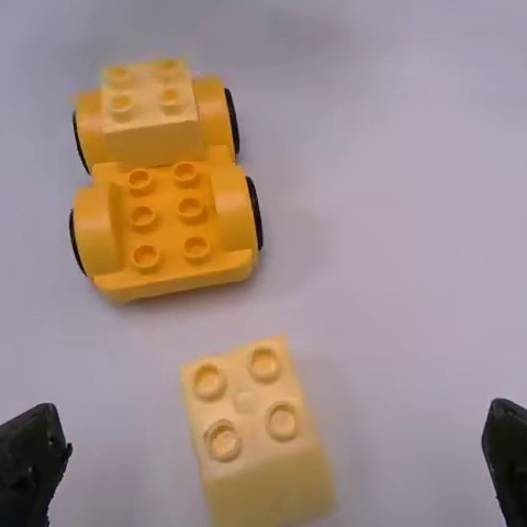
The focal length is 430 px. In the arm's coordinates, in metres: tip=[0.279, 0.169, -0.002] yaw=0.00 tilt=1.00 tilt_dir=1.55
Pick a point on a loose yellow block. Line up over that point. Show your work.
Loose yellow block: at (262, 466)
Going straight down, the gripper lands at: (273, 441)
Error right in the picture ~ -0.003 m
Error up in the picture ~ -0.006 m
Picture right, in the arm's axes = (cos(yaw), sin(yaw)) = (cos(0.00), sin(0.00)) = (1.000, 0.000)
Picture up, in the arm's axes = (-sin(yaw), cos(yaw)) = (0.000, 1.000)
Move = error right * picture right + error up * picture up = -0.003 * (1.000, 0.000) + (-0.006) * (0.000, 1.000) = (-0.003, -0.006) m
Target = tip + move = (0.279, 0.169) + (-0.003, -0.006) = (0.276, 0.163) m
Distance to move = sqrt((-0.003)**2 + (-0.006)**2) = 0.007 m
Lined up before the move (within 0.02 m)? 0.007 < 0.02, so yes
